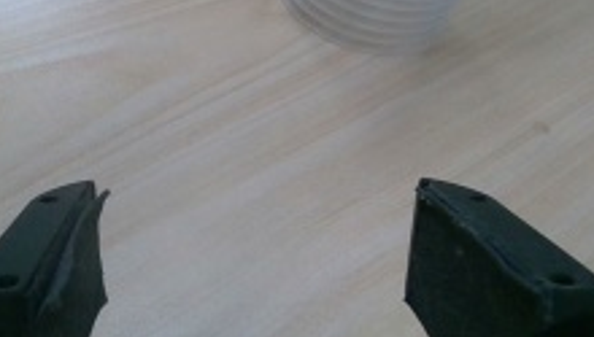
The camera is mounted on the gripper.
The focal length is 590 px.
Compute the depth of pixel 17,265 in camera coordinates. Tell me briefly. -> Pixel 17,265 has a depth from the camera of 6.9 centimeters.
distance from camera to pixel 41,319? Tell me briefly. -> The depth at pixel 41,319 is 6.7 centimeters.
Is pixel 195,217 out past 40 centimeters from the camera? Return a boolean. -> False
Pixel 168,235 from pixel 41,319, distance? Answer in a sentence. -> The segment joining pixel 168,235 and pixel 41,319 has a length of 9.8 centimeters.
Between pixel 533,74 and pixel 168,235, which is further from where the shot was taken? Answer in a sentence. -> Between pixel 168,235 and pixel 533,74, the one lying at greater depth is pixel 533,74.
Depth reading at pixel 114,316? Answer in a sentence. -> From the viewpoint of this photo, pixel 114,316 is 14.5 centimeters away.
